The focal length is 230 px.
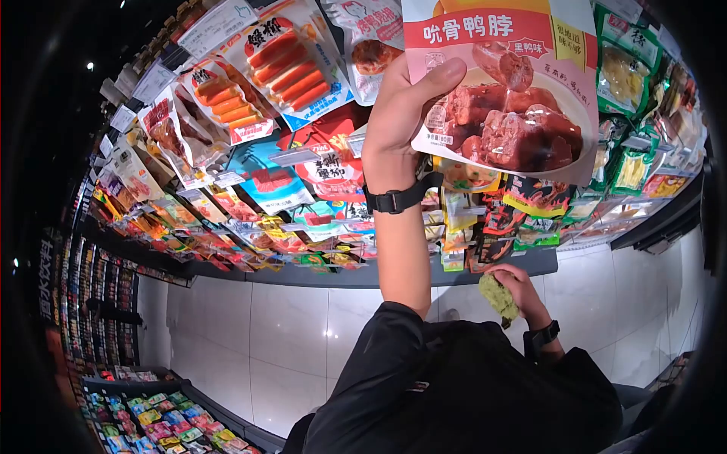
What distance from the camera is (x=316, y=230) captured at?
2.954 feet

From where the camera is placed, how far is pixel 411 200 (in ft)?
0.86

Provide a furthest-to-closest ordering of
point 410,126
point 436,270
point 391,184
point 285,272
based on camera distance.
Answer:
point 285,272, point 436,270, point 391,184, point 410,126

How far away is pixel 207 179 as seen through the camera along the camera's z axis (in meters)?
0.41

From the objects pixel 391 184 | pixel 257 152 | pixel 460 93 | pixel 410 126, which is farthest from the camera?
pixel 257 152

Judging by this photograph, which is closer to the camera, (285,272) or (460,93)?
(460,93)

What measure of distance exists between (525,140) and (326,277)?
1657 mm

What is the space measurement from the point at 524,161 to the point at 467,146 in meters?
0.05

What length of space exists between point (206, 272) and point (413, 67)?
9.170ft

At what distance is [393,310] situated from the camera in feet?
1.03

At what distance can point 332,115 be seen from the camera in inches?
17.78

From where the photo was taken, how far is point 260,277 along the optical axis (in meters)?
1.78

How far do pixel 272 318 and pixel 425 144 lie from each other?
2020 millimetres

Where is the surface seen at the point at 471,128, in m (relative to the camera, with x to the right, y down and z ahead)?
(0.080, -0.070, 0.160)

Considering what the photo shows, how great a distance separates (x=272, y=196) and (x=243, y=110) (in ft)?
1.00

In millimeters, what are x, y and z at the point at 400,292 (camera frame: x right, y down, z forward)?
(44, 105, 315)

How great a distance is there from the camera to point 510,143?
14.0 centimetres

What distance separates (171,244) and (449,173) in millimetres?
1952

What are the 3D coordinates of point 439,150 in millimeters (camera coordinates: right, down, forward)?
(61, -58, 191)

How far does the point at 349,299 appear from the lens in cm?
168.1

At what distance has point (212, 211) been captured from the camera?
0.71 m

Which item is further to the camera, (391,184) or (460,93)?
(391,184)
